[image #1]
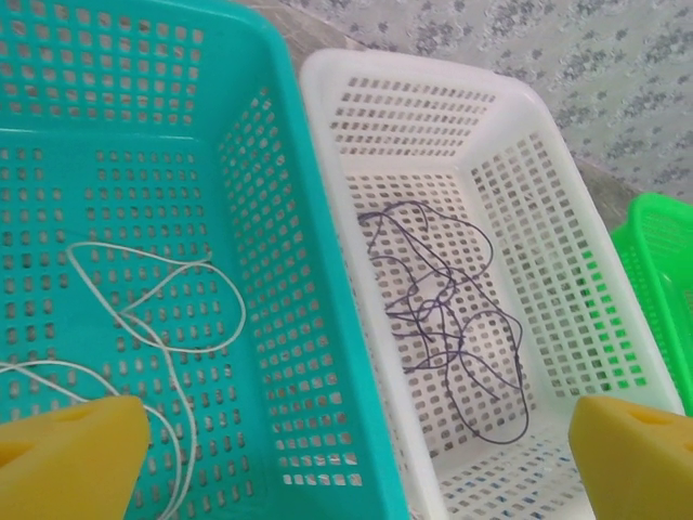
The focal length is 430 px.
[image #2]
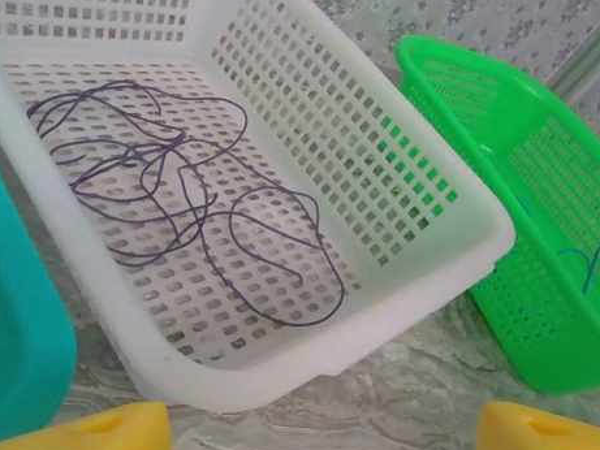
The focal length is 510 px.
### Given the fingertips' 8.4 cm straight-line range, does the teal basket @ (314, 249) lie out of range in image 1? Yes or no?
yes

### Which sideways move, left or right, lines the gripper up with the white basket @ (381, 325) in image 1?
right

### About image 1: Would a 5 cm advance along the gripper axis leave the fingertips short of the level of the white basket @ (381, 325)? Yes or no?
yes

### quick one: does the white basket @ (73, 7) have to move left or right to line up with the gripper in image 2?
right

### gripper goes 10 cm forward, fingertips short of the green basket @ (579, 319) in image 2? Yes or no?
yes

